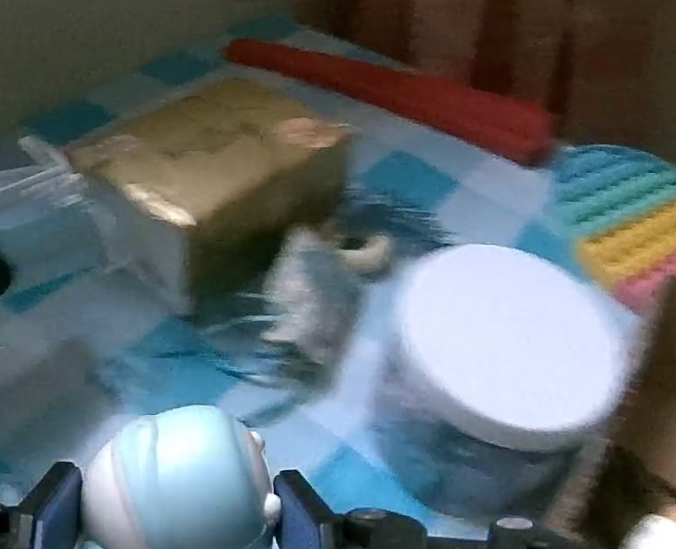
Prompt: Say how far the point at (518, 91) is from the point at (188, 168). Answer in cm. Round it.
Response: Close to 49 cm.

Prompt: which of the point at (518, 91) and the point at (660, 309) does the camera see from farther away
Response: That would be the point at (518, 91).

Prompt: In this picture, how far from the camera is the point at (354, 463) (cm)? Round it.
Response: Looks like 28 cm.

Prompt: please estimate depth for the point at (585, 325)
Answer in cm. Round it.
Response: Looks like 27 cm.

